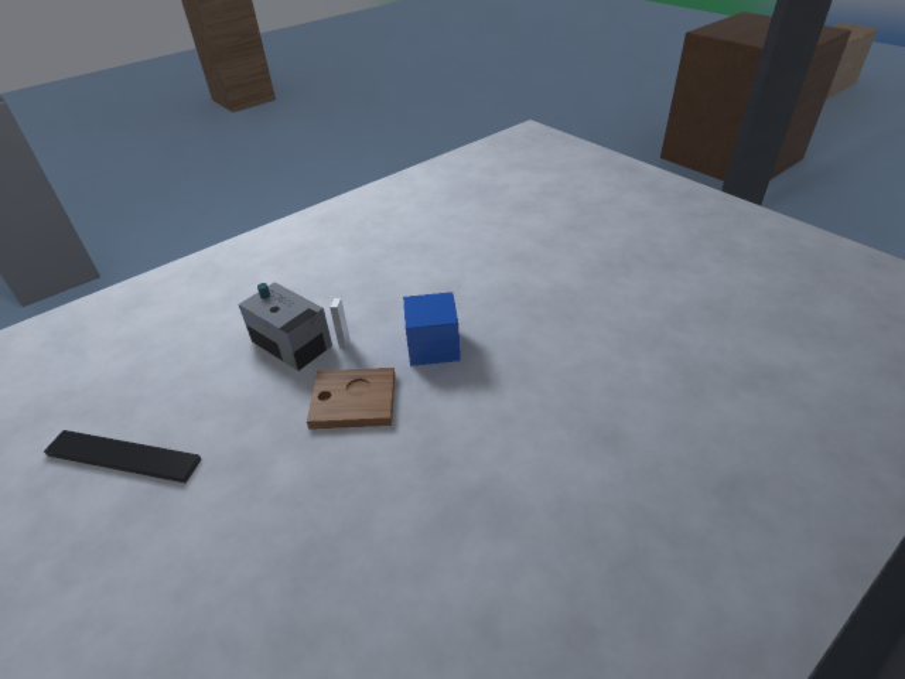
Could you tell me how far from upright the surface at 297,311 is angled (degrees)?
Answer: 90°
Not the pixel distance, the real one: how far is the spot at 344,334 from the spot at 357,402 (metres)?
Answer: 0.107 m
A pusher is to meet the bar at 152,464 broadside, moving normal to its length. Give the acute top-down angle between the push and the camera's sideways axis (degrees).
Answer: 75°
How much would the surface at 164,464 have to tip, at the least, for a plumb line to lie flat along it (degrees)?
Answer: 90°
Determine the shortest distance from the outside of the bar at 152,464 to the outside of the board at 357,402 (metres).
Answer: 0.112 m
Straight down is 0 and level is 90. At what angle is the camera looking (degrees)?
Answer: 48°
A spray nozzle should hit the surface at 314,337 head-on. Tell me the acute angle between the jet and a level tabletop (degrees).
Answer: 0°
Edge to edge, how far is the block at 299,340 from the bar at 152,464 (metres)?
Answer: 0.148 m
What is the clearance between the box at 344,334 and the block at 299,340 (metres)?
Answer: 0.010 m
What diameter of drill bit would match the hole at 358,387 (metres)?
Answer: 0.028 m
